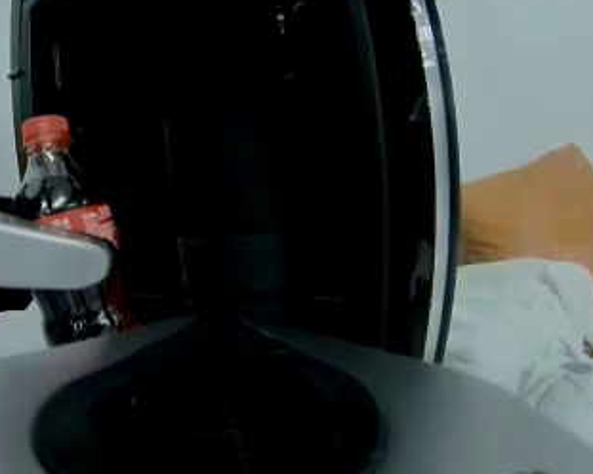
The bottle is how far from the camera? about 0.133 metres
Are the camera and the surface at (77,210) separated by more than 0.05 metres? True or false? true
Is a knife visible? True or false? false
Please tell me the depth of the surface at (479,219) as seen from the camera. about 0.464 metres
